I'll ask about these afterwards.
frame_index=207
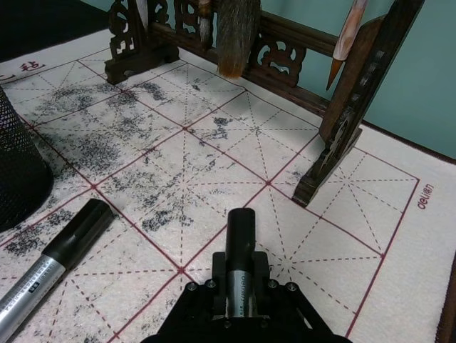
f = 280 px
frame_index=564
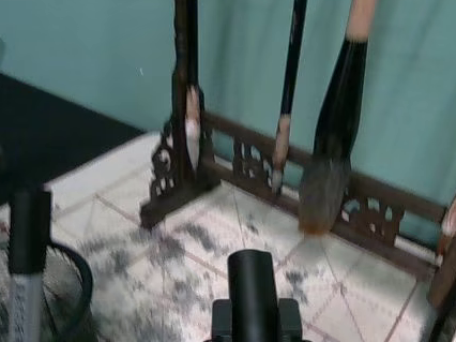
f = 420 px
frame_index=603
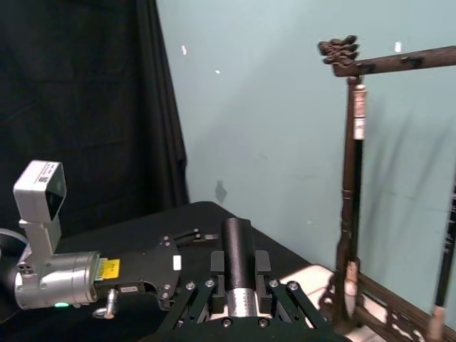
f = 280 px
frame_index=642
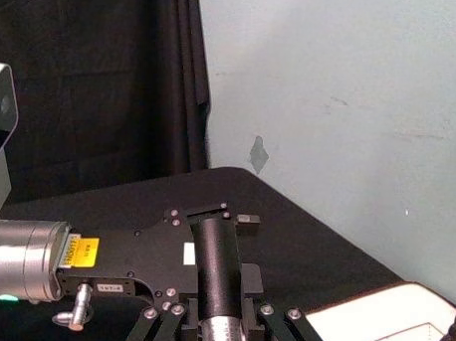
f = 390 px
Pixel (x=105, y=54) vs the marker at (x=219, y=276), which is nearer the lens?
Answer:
the marker at (x=219, y=276)
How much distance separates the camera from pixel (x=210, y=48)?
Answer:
approx. 83.2 cm
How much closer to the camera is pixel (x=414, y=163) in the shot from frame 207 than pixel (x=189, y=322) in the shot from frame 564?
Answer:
4.0 cm
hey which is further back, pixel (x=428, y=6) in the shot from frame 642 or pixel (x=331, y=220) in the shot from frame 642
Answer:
pixel (x=331, y=220) in the shot from frame 642
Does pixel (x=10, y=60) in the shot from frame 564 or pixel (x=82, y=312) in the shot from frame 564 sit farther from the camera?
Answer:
pixel (x=10, y=60) in the shot from frame 564
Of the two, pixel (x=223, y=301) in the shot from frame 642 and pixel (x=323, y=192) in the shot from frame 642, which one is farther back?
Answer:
pixel (x=323, y=192) in the shot from frame 642
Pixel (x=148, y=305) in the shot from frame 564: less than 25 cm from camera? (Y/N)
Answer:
N
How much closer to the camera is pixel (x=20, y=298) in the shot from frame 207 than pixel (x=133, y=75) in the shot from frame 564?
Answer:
38.9 cm
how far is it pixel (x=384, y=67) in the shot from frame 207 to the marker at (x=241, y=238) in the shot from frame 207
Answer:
approx. 13.5 cm
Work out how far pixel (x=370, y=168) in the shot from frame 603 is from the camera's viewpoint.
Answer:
approx. 39.5 cm
